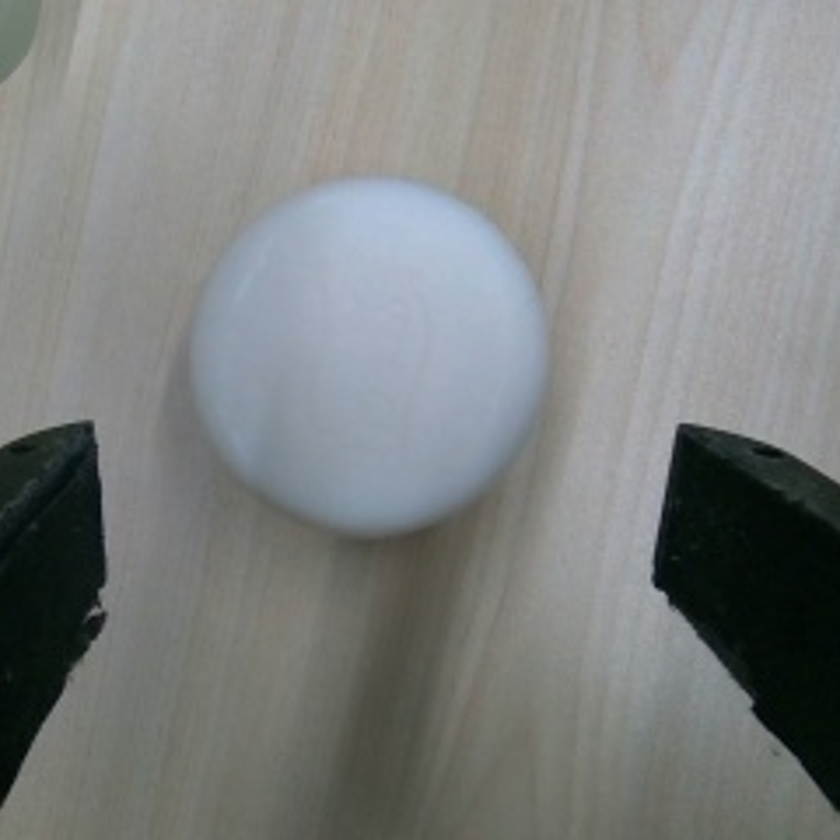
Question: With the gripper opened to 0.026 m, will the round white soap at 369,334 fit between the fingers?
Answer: nope

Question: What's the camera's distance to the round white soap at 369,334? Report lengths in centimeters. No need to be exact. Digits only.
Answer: 13

